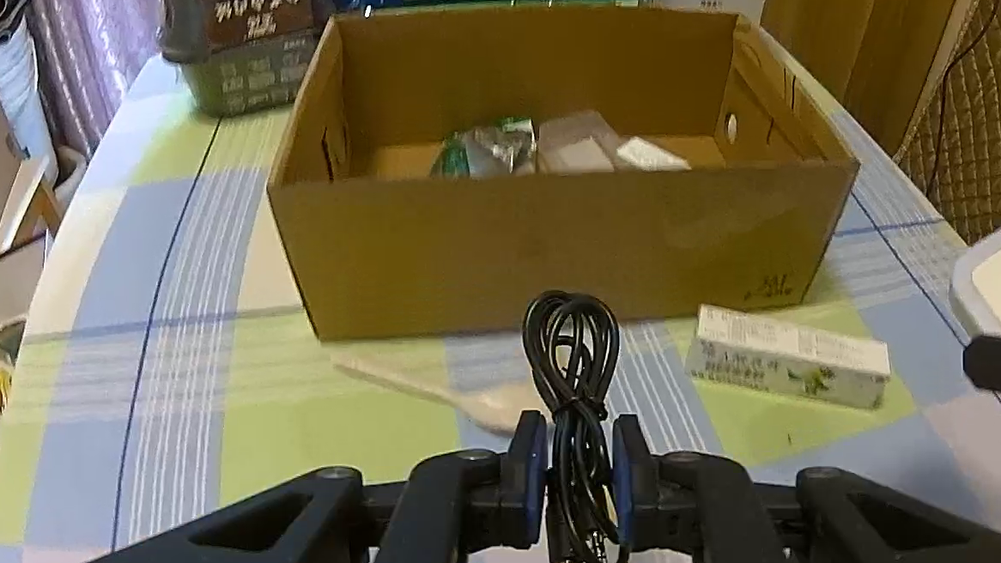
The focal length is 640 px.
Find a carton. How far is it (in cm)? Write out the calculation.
Pixel: (790, 365)
Opposite edges: (783, 395), (797, 323)
Span in the image = sqrt((797 - 783)^2 + (395 - 323)^2) = 73 px
Real span: about 4.6 cm
Depth = focal length * real span / span in the image = 640 * 4.6 / 73 = 40.3 cm
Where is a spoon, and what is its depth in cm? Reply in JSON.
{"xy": [458, 396], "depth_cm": 37.2}
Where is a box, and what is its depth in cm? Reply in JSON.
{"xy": [560, 230], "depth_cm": 34.8}
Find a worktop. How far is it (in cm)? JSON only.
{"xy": [167, 342], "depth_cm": 37.3}
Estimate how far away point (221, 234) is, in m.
0.449
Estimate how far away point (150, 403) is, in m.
0.338
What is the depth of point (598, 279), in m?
0.382
